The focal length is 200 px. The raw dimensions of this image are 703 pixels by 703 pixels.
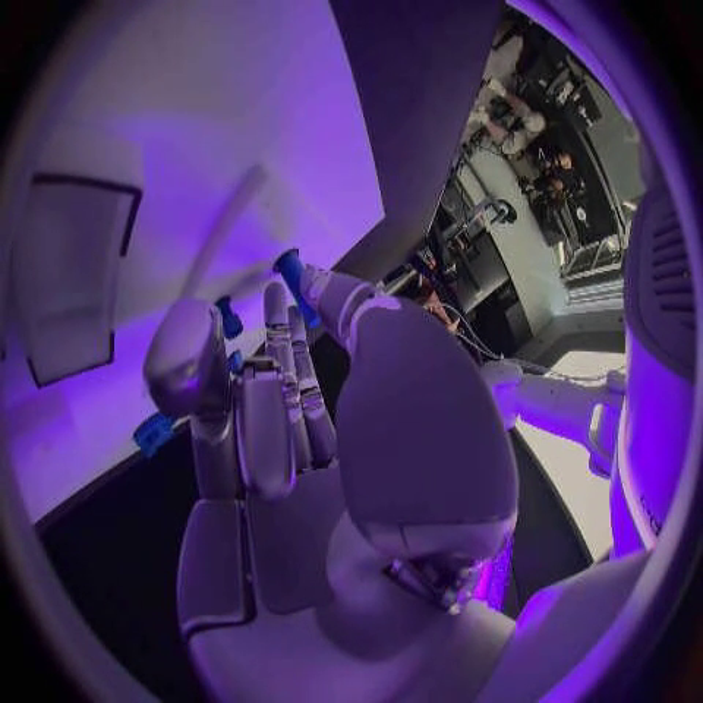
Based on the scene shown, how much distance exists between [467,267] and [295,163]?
1.407 meters

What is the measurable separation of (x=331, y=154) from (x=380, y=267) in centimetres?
34.6

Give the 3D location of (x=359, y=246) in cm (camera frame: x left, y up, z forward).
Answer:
(-1.7, 10.4, 23.1)

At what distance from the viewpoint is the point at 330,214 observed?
131 mm

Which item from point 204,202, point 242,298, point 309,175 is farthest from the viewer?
point 242,298

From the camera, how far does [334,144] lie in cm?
7.9

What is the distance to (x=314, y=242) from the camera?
0.146 m

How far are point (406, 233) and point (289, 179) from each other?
0.993 ft

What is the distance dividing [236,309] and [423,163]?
20.1 cm

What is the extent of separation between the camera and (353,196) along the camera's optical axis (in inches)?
5.19

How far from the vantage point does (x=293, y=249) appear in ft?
0.427

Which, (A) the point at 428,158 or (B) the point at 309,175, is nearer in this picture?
(B) the point at 309,175

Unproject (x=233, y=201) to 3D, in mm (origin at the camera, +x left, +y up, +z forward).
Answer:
(49, 52, 68)

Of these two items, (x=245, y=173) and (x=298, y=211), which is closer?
(x=245, y=173)

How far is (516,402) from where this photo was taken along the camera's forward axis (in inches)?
12.56

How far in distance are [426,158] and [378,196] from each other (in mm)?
60

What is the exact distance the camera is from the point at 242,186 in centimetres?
6.6

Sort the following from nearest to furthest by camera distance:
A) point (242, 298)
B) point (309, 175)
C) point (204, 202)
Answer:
point (204, 202) < point (309, 175) < point (242, 298)

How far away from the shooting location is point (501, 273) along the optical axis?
108.0 cm

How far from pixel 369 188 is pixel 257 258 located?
0.319 feet

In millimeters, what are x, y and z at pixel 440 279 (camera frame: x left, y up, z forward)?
(-273, 169, 520)

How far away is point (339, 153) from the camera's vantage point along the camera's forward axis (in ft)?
0.283

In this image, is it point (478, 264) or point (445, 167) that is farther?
point (478, 264)
